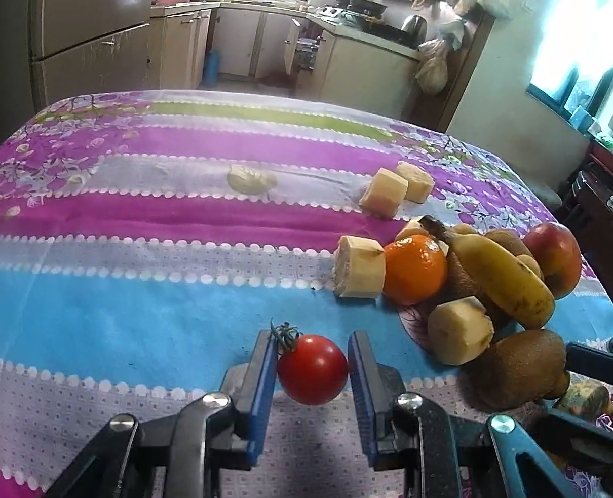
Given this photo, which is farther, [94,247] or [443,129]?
[443,129]

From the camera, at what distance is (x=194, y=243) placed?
0.179m

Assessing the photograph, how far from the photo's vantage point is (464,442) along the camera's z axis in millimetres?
61

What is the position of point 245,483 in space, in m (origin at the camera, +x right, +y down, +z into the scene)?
(-0.024, 0.093, 0.096)

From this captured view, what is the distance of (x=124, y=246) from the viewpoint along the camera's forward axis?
165mm

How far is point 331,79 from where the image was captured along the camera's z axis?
135.7 cm

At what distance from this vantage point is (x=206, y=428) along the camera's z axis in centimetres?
6.6

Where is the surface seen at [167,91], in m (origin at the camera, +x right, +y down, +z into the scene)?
(-0.189, -0.217, 0.356)

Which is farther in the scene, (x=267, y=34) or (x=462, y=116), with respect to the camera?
(x=267, y=34)

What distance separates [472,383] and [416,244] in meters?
0.088

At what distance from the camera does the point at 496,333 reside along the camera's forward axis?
6.53 inches

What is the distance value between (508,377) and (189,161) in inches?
10.63

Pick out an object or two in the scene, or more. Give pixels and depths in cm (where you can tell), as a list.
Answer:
- red cherry tomato (312, 370): 10.6 cm
- striped tablecloth (85, 300): 13.4 cm
- banana (501, 275): 13.4 cm
- fridge (96, 22)
- kiwi (516, 369): 12.3 cm
- apple (557, 257): 19.1 cm

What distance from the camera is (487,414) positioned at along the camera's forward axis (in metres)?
0.136

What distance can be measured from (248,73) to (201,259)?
2850mm

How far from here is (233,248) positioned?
18.3cm

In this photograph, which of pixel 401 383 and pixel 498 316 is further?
pixel 498 316

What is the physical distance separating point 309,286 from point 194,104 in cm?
29.0
